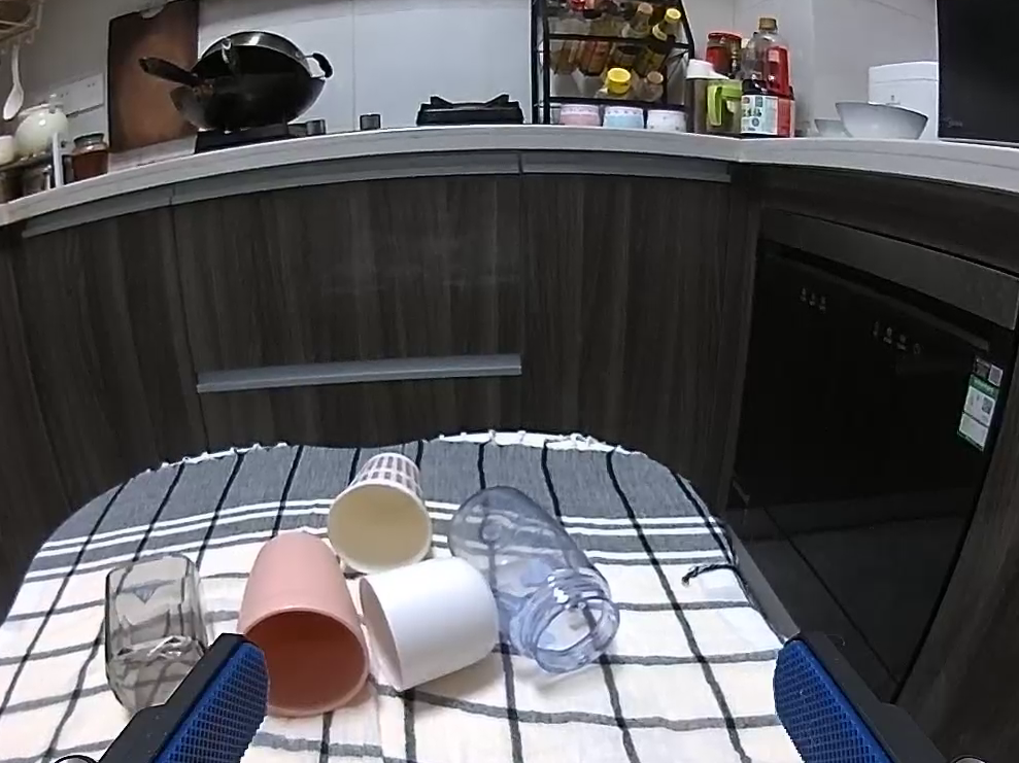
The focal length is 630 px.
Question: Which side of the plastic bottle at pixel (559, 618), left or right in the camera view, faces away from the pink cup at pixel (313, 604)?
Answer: right

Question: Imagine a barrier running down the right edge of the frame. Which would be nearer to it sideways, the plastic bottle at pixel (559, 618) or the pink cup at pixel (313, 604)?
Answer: the plastic bottle

